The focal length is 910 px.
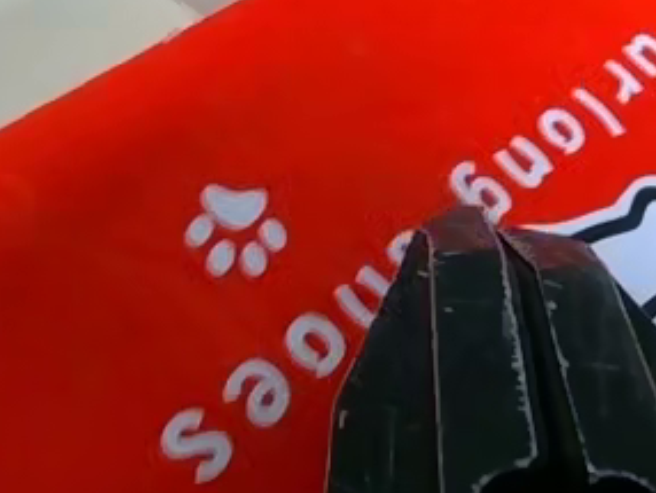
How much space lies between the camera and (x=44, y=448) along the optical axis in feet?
0.311

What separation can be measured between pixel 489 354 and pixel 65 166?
65 mm

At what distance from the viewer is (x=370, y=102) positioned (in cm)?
12.1

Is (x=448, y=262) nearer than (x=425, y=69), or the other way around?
(x=448, y=262)

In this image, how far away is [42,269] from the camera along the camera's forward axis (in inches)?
4.12

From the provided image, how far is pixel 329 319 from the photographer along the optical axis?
106 mm

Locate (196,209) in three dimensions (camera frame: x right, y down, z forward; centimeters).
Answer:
(-1.5, -0.5, 11.0)

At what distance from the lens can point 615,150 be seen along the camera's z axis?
12.3 centimetres

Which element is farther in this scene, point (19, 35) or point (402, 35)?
point (19, 35)

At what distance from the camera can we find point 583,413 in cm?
6.4

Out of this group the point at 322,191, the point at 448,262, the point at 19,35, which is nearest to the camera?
the point at 448,262

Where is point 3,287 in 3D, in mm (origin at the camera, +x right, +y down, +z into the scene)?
(-35, 4, 104)

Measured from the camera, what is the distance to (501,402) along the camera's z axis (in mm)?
65

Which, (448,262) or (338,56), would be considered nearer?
(448,262)

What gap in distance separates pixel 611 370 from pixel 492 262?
1.6 cm

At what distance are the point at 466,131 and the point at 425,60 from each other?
0.013 m

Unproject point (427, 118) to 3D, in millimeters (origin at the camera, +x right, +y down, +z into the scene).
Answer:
(14, -17, 121)

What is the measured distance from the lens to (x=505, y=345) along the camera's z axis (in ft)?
0.228

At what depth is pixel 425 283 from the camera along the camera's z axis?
79mm

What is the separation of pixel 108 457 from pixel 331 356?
0.026m

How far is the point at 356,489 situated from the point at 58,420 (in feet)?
0.146

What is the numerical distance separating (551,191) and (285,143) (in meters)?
0.035

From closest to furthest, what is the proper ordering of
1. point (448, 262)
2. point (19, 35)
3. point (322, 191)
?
point (448, 262)
point (322, 191)
point (19, 35)
